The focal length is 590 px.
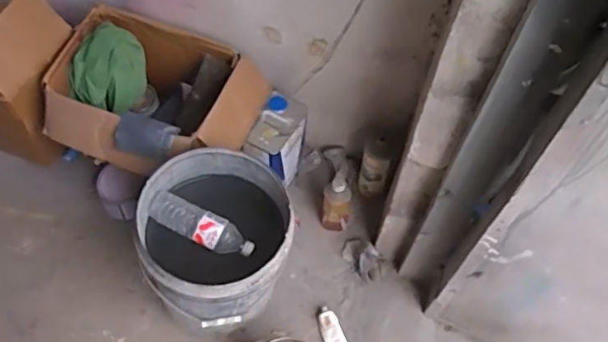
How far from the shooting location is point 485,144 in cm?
105.9

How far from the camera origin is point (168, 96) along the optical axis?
1553 mm

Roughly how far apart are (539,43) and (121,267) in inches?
42.68

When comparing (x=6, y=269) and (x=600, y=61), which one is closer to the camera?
(x=600, y=61)

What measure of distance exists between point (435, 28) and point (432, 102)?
26.4cm

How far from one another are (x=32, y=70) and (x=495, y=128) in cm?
106.4

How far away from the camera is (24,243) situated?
140.9cm

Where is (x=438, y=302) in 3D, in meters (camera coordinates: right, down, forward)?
(0.303, 0.297, 1.393)

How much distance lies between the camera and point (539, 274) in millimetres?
1135

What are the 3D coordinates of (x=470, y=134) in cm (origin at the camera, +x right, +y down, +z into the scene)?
(29.2, -6.6, 107.0)

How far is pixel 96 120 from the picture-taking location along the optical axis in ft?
4.250

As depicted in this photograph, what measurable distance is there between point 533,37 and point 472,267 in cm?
50.9

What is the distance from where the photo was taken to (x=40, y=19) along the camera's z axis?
1335mm

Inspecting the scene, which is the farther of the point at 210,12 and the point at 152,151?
the point at 210,12

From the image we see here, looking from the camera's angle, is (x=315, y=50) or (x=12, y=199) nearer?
(x=315, y=50)

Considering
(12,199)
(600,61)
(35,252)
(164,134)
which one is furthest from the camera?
(12,199)

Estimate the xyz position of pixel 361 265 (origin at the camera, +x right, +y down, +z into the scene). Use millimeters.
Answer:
(142, 235, 1511)

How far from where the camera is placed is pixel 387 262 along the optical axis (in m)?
1.511

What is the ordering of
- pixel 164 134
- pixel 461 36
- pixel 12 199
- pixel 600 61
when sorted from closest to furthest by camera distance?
pixel 600 61
pixel 461 36
pixel 164 134
pixel 12 199

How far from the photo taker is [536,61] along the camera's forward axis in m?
0.888

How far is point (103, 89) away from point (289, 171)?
0.512m

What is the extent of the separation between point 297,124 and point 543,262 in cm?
60.3

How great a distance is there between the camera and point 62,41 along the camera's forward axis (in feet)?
4.511
